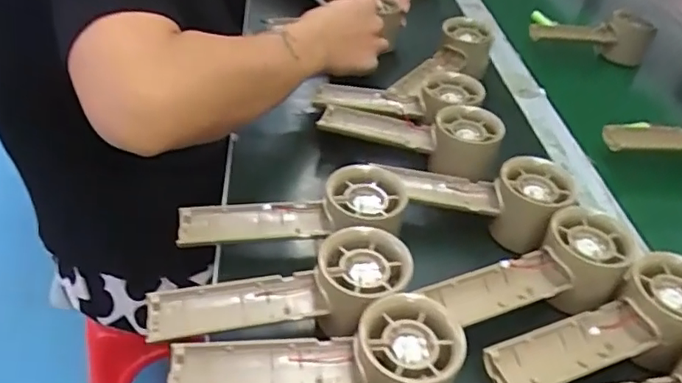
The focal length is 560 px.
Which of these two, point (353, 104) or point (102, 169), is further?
point (102, 169)

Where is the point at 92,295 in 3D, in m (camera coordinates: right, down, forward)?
(-0.303, 0.127, 0.699)

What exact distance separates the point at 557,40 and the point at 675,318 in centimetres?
47.0

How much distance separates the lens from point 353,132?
0.509 metres

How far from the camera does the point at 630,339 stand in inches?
13.67

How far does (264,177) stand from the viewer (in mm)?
517

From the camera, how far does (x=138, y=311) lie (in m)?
0.693

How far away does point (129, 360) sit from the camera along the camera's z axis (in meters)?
0.818

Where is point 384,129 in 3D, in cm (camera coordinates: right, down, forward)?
(4.0, -5.7, 51.4)

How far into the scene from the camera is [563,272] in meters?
0.382

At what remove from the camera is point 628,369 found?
33.3 centimetres

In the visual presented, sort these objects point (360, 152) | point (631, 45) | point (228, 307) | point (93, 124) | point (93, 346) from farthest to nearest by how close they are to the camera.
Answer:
point (93, 346) > point (631, 45) > point (360, 152) > point (93, 124) > point (228, 307)

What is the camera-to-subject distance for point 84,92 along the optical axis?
15.43 inches

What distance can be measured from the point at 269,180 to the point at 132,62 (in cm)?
18.5

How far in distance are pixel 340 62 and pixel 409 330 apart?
31.9 cm

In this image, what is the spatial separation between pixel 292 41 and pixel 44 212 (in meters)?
0.383

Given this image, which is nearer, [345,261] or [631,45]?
[345,261]

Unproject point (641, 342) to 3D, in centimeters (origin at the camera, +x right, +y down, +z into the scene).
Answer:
(18.5, 9.3, 34.6)

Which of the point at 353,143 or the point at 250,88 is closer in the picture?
the point at 250,88

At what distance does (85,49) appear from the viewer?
0.374 meters

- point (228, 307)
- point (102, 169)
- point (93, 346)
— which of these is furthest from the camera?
point (93, 346)

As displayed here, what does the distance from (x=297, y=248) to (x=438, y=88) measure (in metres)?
0.212

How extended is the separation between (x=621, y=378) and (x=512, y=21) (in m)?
1.249
